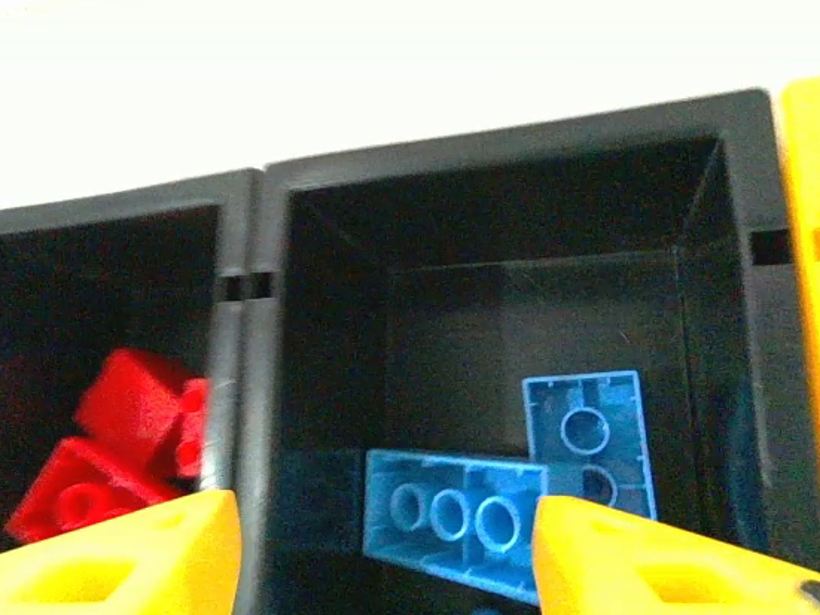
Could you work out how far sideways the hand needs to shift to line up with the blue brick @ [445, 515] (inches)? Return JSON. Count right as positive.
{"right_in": 0.6}
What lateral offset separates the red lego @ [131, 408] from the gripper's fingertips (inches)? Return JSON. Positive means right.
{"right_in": -3.7}
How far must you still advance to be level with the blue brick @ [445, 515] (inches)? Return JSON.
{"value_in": 2.2}
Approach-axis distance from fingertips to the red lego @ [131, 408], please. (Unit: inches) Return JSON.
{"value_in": 4.1}
